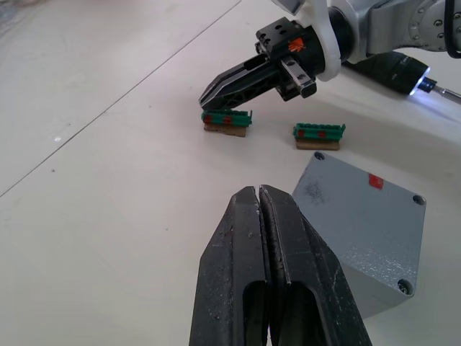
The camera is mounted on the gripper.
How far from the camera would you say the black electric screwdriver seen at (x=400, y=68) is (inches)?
Approximately 12.8 in

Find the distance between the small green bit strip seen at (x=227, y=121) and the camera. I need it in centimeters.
Approximately 27.2 cm

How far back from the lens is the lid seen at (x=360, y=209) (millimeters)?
Approximately 171 mm

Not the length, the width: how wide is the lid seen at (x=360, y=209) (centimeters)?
Approximately 7.6 cm

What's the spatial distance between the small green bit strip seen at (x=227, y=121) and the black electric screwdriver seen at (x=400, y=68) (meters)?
Approximately 0.217 m

